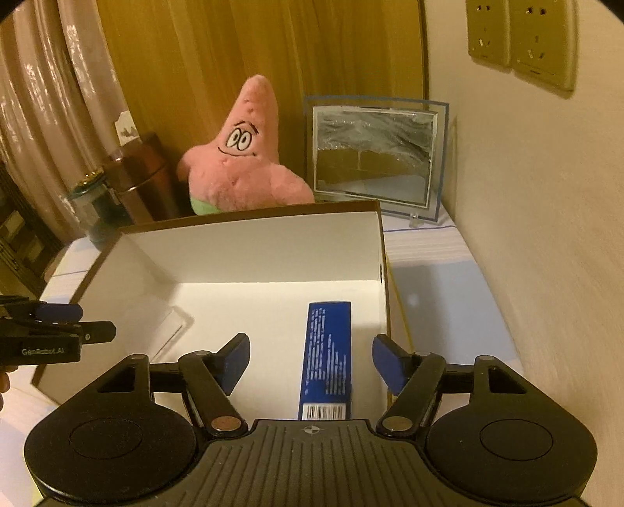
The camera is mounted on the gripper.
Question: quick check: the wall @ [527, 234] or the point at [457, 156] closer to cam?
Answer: The wall @ [527, 234] is closer.

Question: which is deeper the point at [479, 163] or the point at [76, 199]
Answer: The point at [76, 199] is deeper.

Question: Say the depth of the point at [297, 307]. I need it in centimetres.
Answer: Approximately 35.1 cm.

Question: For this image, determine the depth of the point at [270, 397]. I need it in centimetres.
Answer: Roughly 27.6 cm from the viewpoint.

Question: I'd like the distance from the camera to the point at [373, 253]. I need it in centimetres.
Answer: It's about 32.4 cm away.

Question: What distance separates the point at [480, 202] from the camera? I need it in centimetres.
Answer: Close to 32.6 cm.

